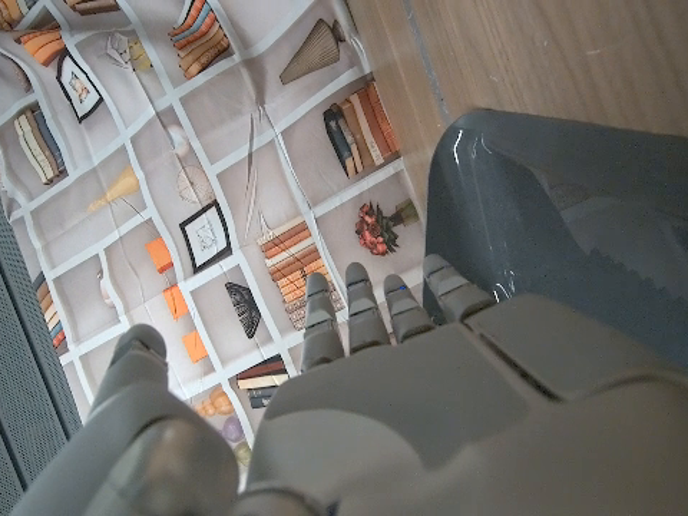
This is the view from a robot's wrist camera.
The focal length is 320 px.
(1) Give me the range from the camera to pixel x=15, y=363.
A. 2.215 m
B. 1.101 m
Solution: B
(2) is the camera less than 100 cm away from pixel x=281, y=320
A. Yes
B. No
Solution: A
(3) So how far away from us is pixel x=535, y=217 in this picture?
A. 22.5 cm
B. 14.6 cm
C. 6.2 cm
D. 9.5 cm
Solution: A
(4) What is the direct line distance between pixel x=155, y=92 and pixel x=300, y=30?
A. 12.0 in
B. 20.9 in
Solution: A
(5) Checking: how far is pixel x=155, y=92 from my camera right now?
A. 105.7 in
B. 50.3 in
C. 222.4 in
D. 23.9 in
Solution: D
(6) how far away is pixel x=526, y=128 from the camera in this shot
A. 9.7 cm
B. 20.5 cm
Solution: B
